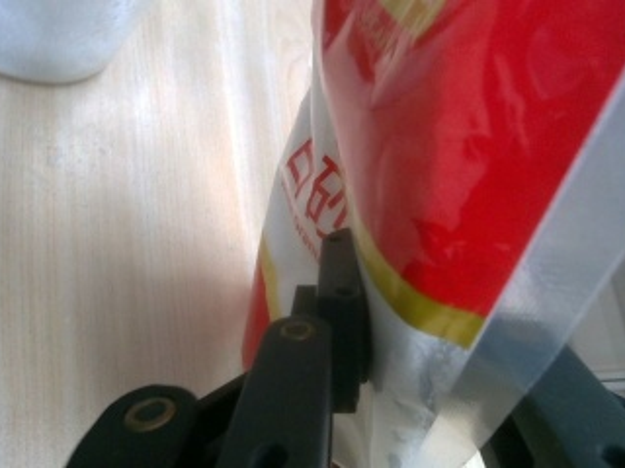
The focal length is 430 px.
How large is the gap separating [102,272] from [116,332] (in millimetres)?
24

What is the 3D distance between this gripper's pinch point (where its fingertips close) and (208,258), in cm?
10.9

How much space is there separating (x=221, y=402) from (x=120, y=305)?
118 millimetres

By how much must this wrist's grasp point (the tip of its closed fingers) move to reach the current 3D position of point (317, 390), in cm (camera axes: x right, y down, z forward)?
(-1.7, 1.5, -5.2)

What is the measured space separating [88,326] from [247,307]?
6.9 cm

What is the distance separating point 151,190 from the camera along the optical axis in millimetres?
188

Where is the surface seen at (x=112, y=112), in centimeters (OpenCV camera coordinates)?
(-8.4, -5.1, 18.5)

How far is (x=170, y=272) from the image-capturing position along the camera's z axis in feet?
0.608

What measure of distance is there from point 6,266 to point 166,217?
6.0cm

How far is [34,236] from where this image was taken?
0.155m

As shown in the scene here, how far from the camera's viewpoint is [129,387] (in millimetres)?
165

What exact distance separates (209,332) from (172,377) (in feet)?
0.079

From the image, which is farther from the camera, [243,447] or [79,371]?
[79,371]

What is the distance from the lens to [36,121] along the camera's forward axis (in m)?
0.164

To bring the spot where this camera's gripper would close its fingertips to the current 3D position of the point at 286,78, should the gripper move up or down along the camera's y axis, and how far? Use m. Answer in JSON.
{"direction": "up", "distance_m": 0.101}

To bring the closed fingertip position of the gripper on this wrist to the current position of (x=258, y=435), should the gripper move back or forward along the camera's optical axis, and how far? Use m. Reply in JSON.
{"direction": "back", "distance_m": 0.058}

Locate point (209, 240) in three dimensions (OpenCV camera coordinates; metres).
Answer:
(-0.047, 0.003, 0.202)

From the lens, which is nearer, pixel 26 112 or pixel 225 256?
pixel 26 112

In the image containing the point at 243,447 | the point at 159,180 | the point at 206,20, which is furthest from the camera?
the point at 206,20

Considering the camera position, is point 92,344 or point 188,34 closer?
point 92,344

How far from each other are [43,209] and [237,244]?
80mm

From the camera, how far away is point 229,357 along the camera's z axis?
19.5 centimetres

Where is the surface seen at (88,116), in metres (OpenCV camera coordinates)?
(-0.090, -0.048, 0.178)

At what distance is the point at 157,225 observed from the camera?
18.6 centimetres

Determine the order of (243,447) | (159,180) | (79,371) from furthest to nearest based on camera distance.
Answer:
(159,180), (79,371), (243,447)

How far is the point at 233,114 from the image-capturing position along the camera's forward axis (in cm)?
22.7

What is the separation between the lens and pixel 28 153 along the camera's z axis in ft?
0.525
